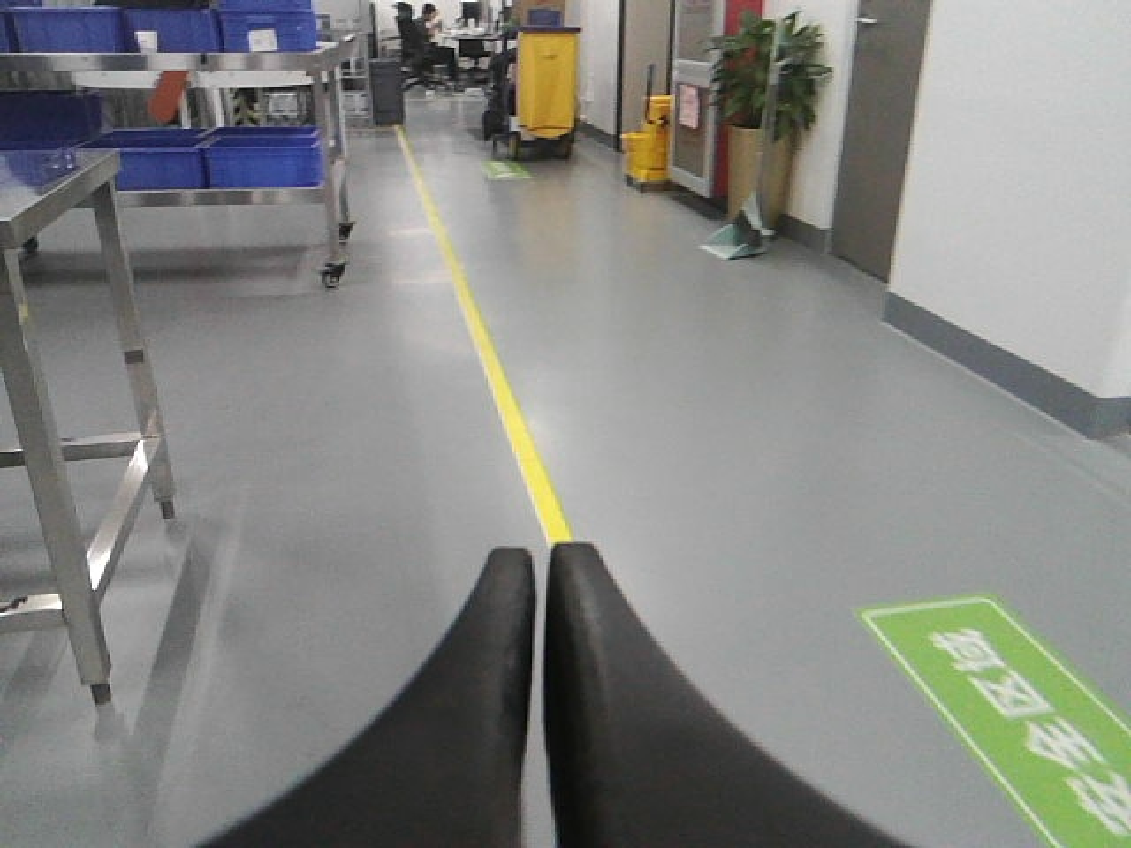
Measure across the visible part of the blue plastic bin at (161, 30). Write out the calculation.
True size ≈ 31.6 cm
Opposite edges: (128, 30), (218, 30)
Size in the image = 218 - 128 = 90 px
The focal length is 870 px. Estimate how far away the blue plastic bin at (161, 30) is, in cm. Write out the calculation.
Depth = focal length × true size / size in the image = 870 × 31.6 / 90 = 305.5 cm
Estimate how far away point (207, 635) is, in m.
1.570
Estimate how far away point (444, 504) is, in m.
1.988
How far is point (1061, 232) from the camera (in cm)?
240.2
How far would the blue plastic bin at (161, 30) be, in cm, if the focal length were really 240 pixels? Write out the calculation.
Depth = focal length × true size / size in the image = 240 × 31.6 / 90 = 84.3 cm
